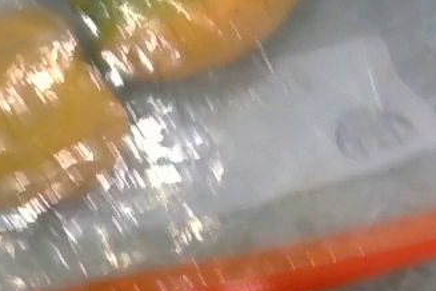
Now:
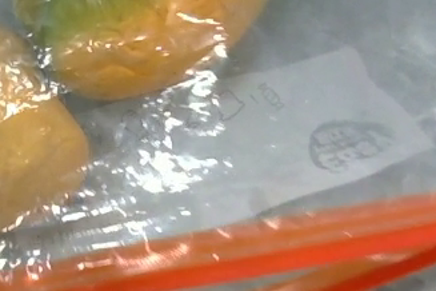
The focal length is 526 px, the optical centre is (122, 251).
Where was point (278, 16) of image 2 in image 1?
out of view
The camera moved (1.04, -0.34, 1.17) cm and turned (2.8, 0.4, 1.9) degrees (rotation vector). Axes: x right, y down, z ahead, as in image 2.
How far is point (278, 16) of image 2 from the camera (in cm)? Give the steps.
Same point in image 1: out of view, so can't triangulate
Depth ~ 19.0 cm
